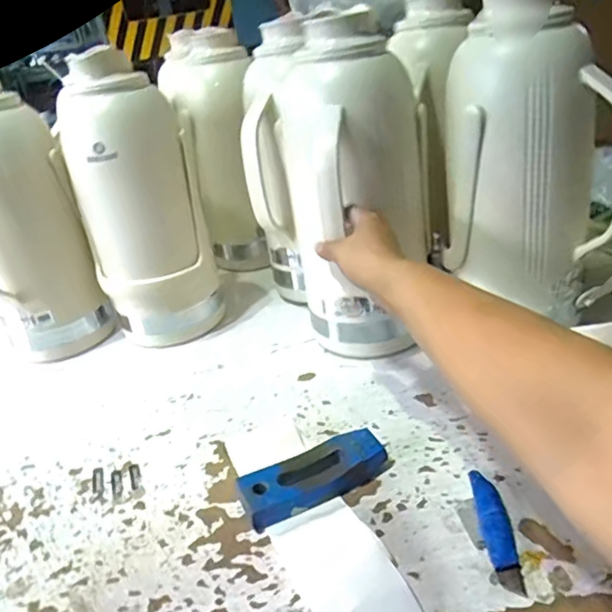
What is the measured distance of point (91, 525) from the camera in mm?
521

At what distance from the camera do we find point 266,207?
28.89 inches

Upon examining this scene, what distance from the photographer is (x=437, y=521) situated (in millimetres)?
468

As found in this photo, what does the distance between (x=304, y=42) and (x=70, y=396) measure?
0.510 meters

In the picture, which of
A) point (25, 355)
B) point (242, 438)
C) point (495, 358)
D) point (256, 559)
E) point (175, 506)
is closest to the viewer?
point (495, 358)

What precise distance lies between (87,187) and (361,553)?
0.547m

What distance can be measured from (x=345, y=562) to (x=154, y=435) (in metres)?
0.280

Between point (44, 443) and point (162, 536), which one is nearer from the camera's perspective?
point (162, 536)

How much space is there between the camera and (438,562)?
1.425 feet

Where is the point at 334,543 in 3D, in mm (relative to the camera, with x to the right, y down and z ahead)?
(23, 192, 453)

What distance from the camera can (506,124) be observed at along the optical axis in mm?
549

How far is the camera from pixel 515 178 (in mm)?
568

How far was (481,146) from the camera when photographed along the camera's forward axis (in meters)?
0.572

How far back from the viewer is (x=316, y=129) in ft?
1.901

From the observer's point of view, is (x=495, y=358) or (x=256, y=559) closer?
(x=495, y=358)

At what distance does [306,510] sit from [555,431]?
0.865ft

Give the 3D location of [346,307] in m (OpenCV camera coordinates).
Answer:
(0.048, 0.002, 0.661)

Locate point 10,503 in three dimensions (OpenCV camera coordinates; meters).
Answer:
(-0.296, 0.198, 0.559)

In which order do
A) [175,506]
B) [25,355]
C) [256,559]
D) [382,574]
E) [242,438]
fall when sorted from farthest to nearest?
[25,355] > [242,438] > [175,506] > [256,559] > [382,574]

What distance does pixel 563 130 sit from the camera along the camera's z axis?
57.6cm

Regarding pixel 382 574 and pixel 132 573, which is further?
pixel 132 573

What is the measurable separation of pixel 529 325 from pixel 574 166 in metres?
0.350

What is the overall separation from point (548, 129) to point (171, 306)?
1.710ft
